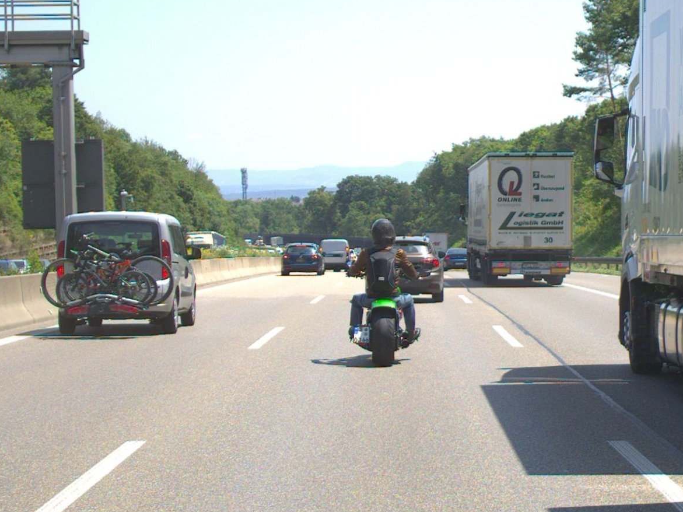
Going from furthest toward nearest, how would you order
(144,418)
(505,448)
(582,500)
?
1. (144,418)
2. (505,448)
3. (582,500)

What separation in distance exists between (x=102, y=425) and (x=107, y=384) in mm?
4231

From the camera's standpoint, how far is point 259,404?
17.5 meters

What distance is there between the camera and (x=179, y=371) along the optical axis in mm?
21715

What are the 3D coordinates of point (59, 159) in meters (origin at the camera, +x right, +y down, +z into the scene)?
(-6.35, -2.16, 45.21)

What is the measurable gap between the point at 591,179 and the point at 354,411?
42.3 meters

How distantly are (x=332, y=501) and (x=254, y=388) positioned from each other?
7.83 meters

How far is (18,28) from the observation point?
43.9 meters

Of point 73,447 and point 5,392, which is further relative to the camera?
point 5,392

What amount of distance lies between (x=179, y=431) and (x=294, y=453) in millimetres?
1768

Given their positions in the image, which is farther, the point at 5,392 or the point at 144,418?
the point at 5,392

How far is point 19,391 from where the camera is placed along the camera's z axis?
18815 millimetres

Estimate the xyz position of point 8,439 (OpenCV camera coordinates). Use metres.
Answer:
(-2.43, 1.33, 14.69)

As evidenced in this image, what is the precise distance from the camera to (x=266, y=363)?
22.8 meters

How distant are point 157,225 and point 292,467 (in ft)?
53.1

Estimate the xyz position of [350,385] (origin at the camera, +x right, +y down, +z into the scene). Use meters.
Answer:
(0.09, 1.27, 19.77)

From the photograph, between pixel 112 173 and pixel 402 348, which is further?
pixel 112 173

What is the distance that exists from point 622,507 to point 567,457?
2435mm

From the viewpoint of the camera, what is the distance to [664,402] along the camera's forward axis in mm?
17785

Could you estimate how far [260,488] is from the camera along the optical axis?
466 inches

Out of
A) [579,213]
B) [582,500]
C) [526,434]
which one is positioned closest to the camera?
[582,500]

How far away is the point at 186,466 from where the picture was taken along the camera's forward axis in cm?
1298

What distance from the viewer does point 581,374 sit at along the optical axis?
21231 millimetres
